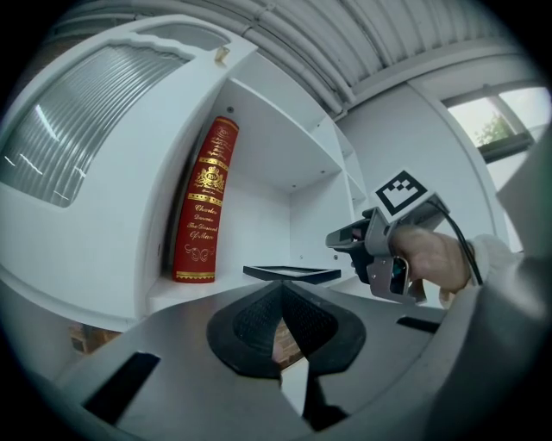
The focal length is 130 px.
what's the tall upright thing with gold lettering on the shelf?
a book

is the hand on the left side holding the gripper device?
No, the hand holding the device is on the right side.

In this picture, how far from the camera is the surface at (227, 119)? Reply in plain English.
The camera sees the surface at (227, 119) at a depth of 196 millimetres.

What's the straight distance from the book at (203, 208) over to the surface at (203, 269)? Reply in plain English.
Between the book at (203, 208) and the surface at (203, 269), the distance is 76 millimetres.

Guess how far the book at (203, 208) is from the lens. Reply in plain English.
From the viewpoint of this photo, the book at (203, 208) is 152 millimetres away.

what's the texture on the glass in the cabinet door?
ribbed, with parallel lines

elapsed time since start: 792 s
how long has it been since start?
792 s

